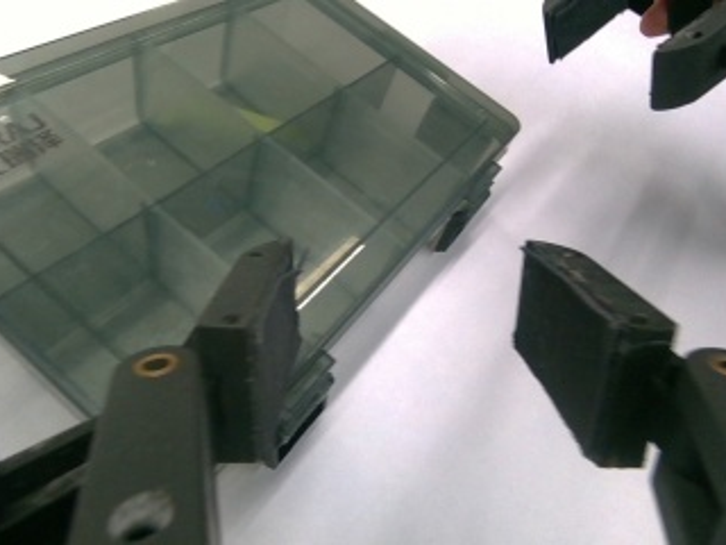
- Need depth of the spot at 264,203 from the camera.
- about 19.2 centimeters
- Is the spot at 316,112 more than 10 centimeters from where the picture was taken?
- yep
- Estimate the distance from the camera to the spot at 184,151.
- about 20.4 centimeters
- Which of the two, the spot at 1,323 or the spot at 470,198, is further from the camera?
- the spot at 470,198
- Tell me how far it is between the spot at 316,169 and the spot at 718,344.
- about 21.6 centimeters
- I'm checking: the spot at 316,169 further than 35 centimeters from the camera?
- nope
